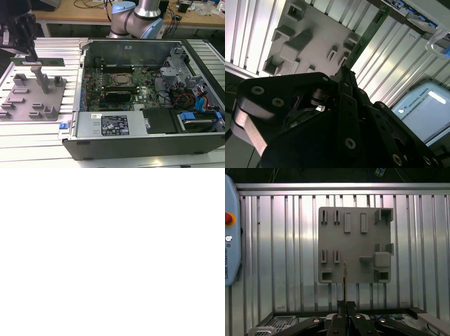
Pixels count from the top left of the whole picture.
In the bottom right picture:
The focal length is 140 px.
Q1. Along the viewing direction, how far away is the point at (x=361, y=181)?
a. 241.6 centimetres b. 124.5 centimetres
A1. b. 124.5 centimetres

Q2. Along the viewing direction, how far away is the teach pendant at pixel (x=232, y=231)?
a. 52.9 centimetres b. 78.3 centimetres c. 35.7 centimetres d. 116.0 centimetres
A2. c. 35.7 centimetres

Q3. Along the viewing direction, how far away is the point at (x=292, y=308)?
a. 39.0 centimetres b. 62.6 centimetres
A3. a. 39.0 centimetres

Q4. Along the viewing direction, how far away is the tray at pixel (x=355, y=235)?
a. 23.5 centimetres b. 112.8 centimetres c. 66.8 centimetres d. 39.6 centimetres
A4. d. 39.6 centimetres

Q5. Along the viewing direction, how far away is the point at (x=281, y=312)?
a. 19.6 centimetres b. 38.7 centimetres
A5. b. 38.7 centimetres

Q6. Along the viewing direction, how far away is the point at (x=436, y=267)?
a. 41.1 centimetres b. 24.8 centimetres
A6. a. 41.1 centimetres

